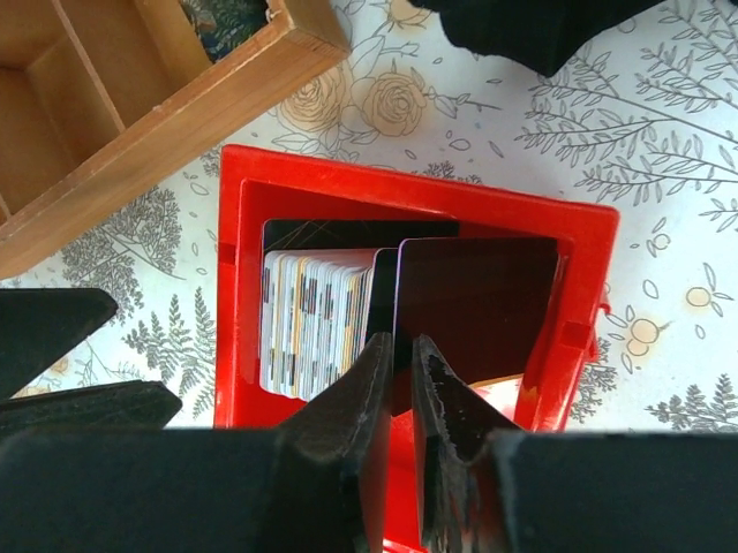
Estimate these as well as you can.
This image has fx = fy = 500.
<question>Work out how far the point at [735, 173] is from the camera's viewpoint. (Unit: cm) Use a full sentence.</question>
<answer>Relative to the camera, the point at [735, 173] sits at a depth of 17.3 cm.</answer>
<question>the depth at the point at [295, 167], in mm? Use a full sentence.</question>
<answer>From where the picture was taken, the point at [295, 167] is about 151 mm away.</answer>
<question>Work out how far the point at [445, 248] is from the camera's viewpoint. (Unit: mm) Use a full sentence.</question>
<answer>Looking through the camera, the point at [445, 248] is about 148 mm away.</answer>
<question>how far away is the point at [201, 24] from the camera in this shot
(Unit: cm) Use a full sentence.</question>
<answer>The distance between the lens and the point at [201, 24] is 21.6 cm.</answer>
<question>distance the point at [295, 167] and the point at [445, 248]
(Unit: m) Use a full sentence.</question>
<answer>A straight line from the point at [295, 167] to the point at [445, 248] would be 0.051 m long.</answer>
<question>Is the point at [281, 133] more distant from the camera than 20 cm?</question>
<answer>yes</answer>
